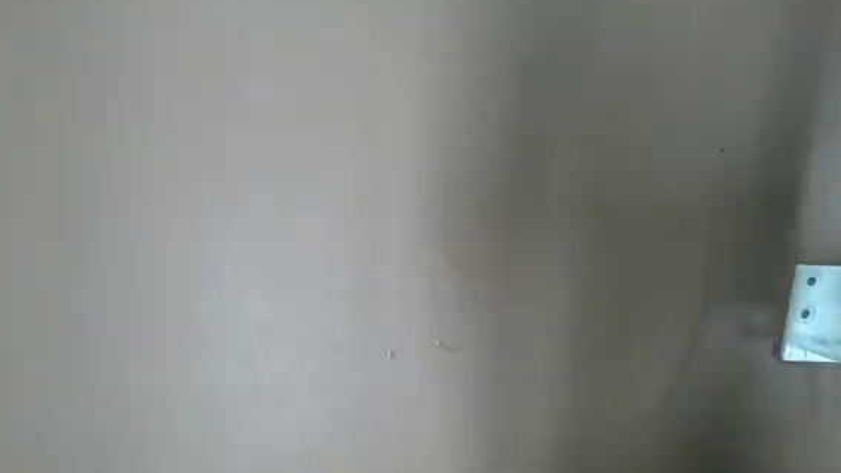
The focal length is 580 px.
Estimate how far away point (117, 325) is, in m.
0.585
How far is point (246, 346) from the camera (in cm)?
59.1
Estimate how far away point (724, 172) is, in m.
0.558
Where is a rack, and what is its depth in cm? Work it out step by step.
Pixel: (825, 315)
Opposite edges: (819, 364), (822, 266)
Span in the image = √((822 - 819)² + (364 - 266)²) = 98 px
Physical span ≈ 10.2 cm
Depth = focal length · physical span / span in the image = 580 · 10.2 / 98 = 60.4 cm
